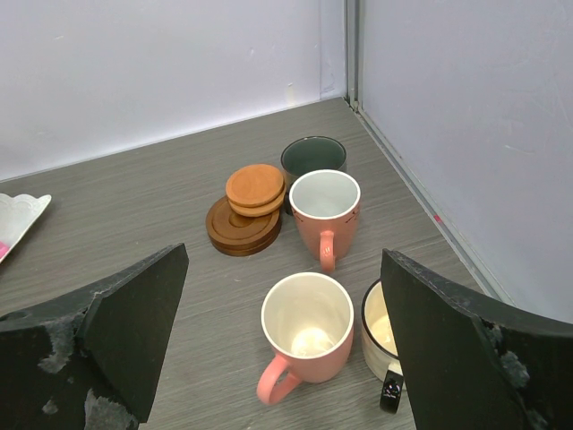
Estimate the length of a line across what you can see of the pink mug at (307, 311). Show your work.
True size ≈ 9.9 cm
Endpoints: (304, 381), (310, 273)
Size in pixels = sqrt((310 - 304)^2 + (381 - 273)^2) = 108 px
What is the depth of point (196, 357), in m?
0.398
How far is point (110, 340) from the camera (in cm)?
8.8
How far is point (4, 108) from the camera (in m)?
0.633
